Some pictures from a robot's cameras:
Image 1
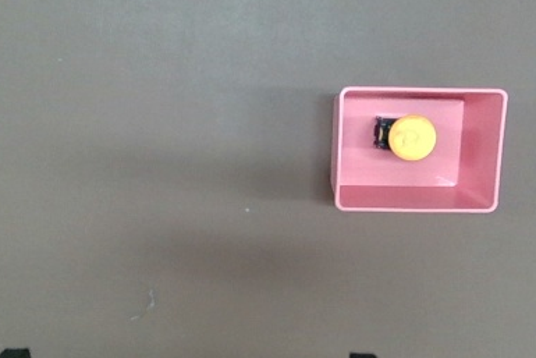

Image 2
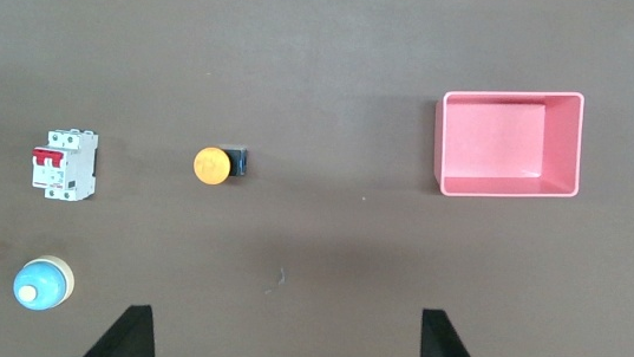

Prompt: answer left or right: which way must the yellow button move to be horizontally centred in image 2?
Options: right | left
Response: right

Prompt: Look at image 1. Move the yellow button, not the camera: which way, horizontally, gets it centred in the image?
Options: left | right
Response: left

